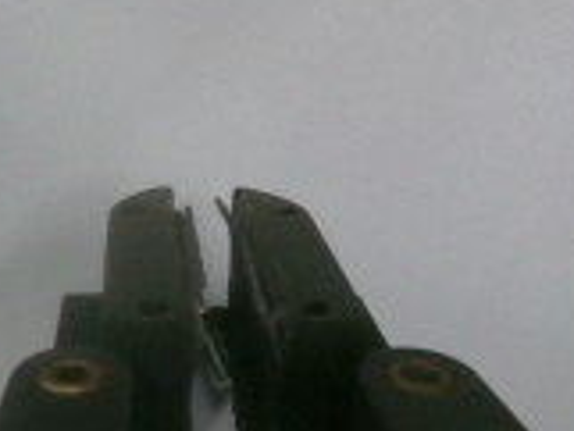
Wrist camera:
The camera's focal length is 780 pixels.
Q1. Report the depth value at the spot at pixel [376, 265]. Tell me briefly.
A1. The spot at pixel [376, 265] is at a depth of 108 mm.

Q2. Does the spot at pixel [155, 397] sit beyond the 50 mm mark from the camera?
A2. yes

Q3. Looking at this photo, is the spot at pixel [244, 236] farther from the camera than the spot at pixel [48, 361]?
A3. yes

